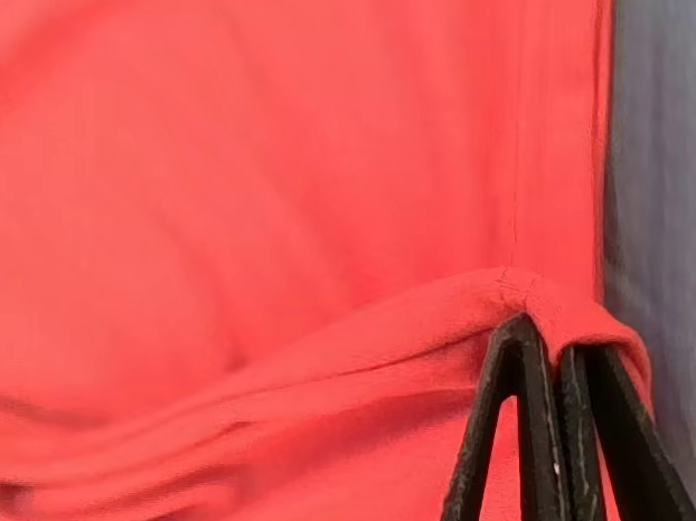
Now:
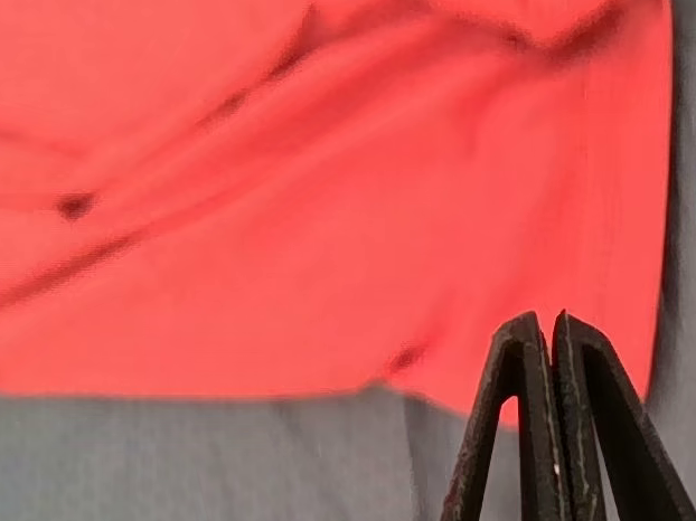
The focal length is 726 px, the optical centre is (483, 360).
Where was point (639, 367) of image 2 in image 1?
out of view
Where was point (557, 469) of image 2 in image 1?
on the gripper
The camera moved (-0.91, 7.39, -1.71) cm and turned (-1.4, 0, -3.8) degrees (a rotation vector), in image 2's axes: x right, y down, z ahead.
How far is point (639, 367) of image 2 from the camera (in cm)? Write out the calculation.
Same point in image 1: out of view, so can't triangulate
Depth by eye ≈ 19.6 cm
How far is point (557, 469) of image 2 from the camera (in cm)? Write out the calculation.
Same point in image 1: it moves with the camera, so can't triangulate
Depth by eye ≈ 9.7 cm
